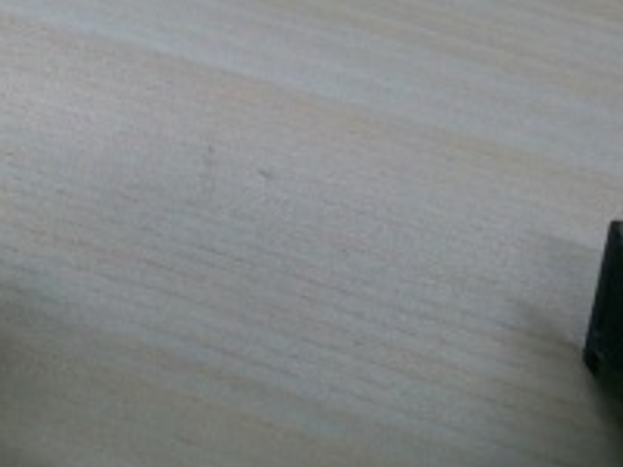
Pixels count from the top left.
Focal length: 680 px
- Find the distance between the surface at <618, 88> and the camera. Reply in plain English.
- The distance from the camera to the surface at <618, 88> is 0.127 m.
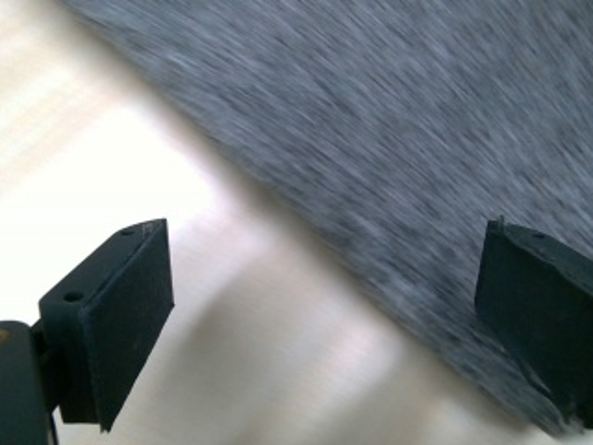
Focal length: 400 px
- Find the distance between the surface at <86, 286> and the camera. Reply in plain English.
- The distance from the camera to the surface at <86, 286> is 0.066 m.
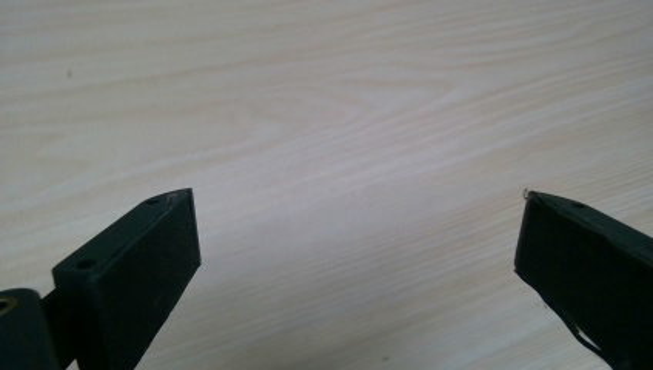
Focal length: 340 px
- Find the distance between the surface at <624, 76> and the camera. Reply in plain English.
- The distance from the camera to the surface at <624, 76> is 0.220 m.
